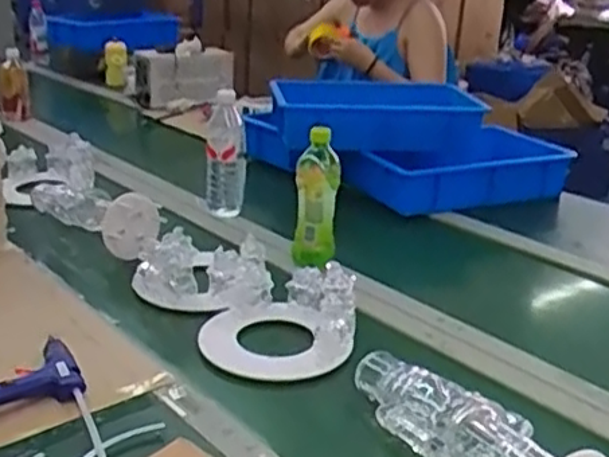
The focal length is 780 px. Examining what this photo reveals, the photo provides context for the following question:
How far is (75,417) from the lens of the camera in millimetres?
823

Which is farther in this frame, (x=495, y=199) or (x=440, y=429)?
(x=495, y=199)

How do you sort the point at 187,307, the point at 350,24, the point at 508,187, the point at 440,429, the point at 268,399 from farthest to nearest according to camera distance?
the point at 350,24 > the point at 508,187 > the point at 187,307 > the point at 268,399 > the point at 440,429

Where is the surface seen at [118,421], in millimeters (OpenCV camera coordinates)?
(-194, 202, 807)

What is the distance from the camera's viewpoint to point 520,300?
2634 mm

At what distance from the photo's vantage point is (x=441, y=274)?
169.0 centimetres

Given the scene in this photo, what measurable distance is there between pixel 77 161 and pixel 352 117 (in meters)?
0.534

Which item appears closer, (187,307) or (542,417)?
(542,417)

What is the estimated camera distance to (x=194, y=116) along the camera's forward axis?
7.050 ft

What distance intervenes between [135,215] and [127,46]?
1407mm

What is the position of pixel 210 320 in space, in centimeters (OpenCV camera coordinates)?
(-12.4, 12.2, 102.3)

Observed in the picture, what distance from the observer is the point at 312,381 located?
91.9 cm

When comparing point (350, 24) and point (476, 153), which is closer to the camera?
point (476, 153)

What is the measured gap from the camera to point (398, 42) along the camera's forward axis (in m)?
2.172

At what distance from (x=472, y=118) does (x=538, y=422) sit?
0.724 metres

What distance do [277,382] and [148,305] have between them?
24.6 cm

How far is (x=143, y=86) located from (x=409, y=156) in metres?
0.991

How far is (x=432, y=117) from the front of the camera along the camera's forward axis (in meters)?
1.469

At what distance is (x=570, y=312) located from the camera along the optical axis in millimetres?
2721

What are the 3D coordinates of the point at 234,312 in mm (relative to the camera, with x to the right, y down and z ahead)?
(-95, 114, 1050)

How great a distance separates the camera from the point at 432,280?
5.555ft

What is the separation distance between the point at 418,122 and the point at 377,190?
14.8cm

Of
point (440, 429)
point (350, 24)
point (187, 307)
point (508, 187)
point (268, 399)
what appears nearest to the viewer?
point (440, 429)
